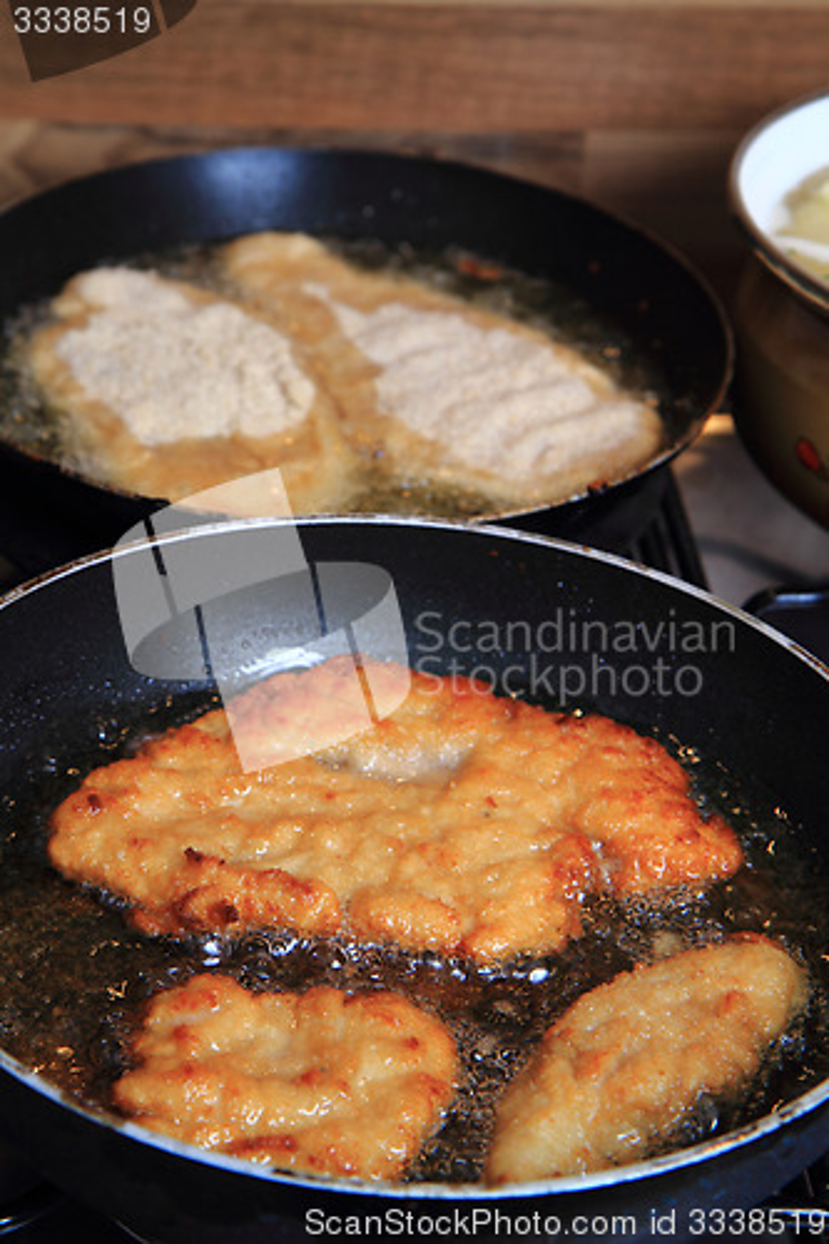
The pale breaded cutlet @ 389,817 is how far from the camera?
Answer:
56.8 cm
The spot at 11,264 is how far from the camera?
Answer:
75.9 cm
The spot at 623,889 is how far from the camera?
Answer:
56.0 cm
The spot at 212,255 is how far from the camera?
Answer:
79.8 cm
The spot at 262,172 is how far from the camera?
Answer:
80.1 cm
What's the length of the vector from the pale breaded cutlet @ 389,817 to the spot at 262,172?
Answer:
32.7 cm
